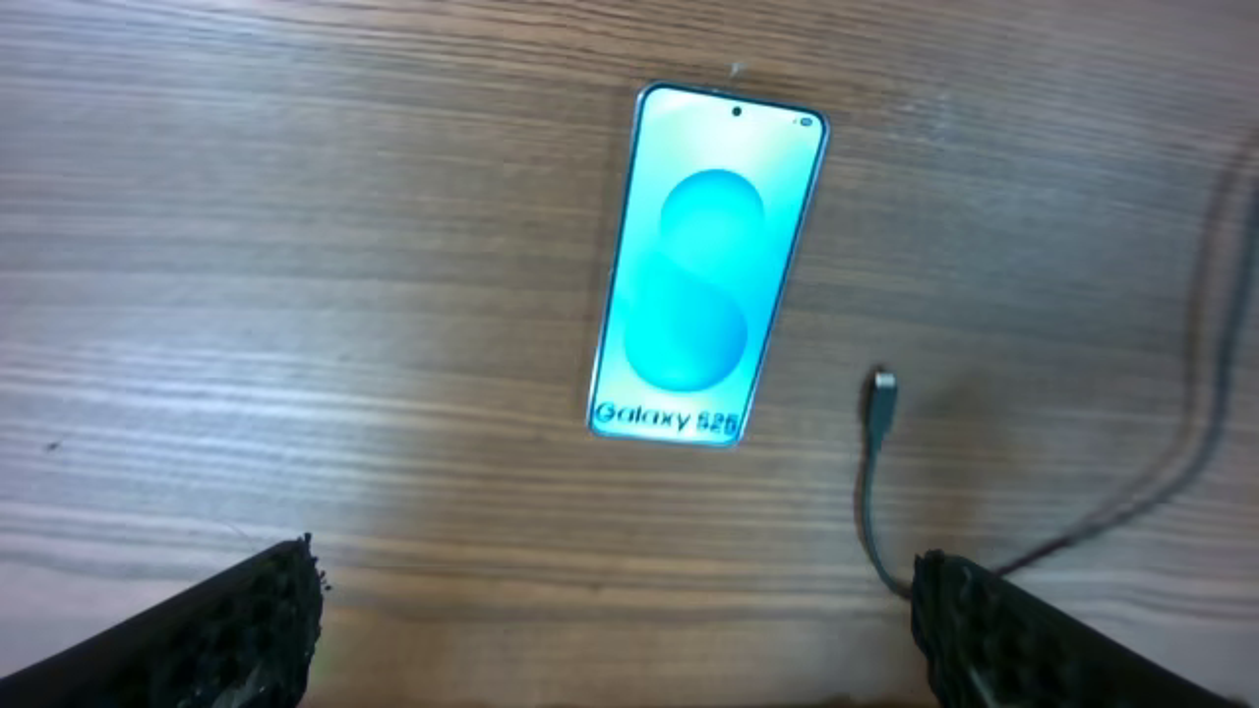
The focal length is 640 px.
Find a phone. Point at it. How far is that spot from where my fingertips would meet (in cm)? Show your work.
Where the fingertips would meet: pixel (624, 581), depth ≈ 9.5 cm
Phone: pixel (728, 154), depth ≈ 23.1 cm
Ahead = object depth - fingertip depth = 23.1 - 9.5 = 13.6 cm
Right of the fingertips ≈ 3.7 cm
Down from the fingertips ≈ -10.7 cm
Total distance = √(ahead² + right² + down²) = √(13.6² + 3.7² + (-10.7)²) = 17.7 cm
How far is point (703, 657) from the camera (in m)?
0.367
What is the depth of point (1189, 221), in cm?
27.2
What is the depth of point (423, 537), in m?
0.306
